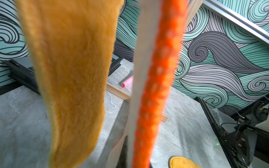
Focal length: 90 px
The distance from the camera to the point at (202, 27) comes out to 502 millimetres.
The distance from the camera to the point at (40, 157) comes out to 169 millimetres.
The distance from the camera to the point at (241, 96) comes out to 616 millimetres.
